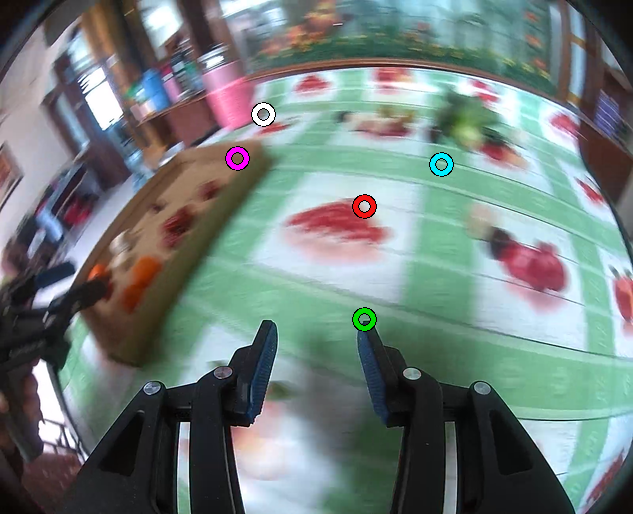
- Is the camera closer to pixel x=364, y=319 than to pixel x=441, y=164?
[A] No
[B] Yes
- B
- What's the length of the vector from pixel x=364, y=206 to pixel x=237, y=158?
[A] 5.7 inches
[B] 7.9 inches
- B
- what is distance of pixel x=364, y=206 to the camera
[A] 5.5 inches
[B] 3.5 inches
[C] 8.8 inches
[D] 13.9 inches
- C
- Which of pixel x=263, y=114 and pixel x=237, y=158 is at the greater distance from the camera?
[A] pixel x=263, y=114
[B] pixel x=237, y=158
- A
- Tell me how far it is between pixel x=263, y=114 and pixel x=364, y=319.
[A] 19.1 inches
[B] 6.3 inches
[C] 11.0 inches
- A
